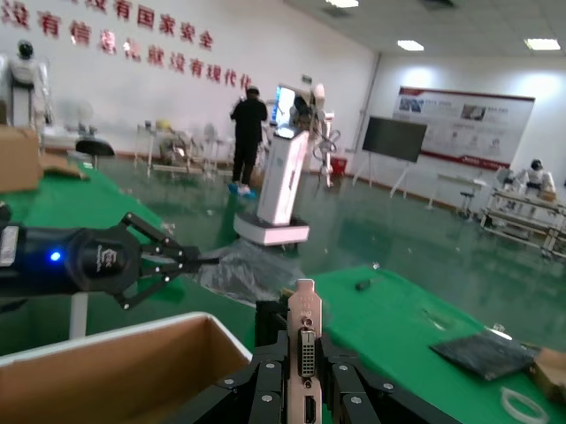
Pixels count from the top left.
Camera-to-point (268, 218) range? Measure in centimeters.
333
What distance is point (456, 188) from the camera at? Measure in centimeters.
675
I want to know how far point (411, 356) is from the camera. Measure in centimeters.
94
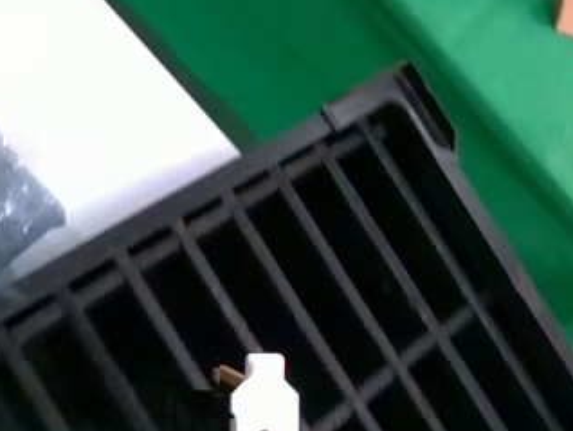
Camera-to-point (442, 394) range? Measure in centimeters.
47
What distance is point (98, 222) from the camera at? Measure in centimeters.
52
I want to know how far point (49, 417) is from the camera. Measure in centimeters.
35
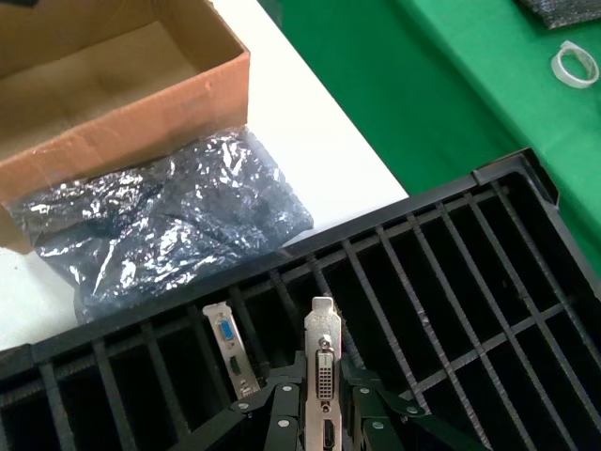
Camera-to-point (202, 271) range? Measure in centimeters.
40
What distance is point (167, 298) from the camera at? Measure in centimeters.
30
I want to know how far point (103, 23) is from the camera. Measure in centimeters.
51
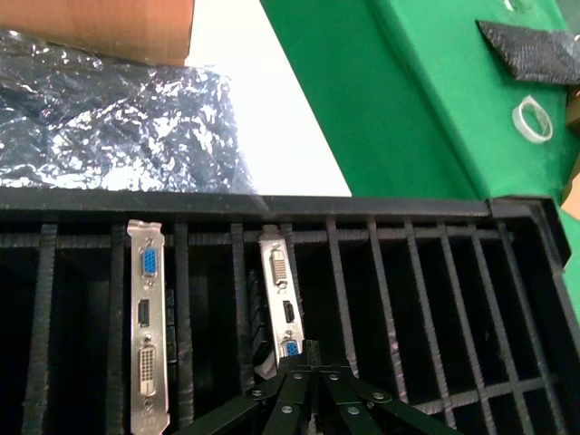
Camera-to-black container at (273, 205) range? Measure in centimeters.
25
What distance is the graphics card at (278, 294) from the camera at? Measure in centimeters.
23
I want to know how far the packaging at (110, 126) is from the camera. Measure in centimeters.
31
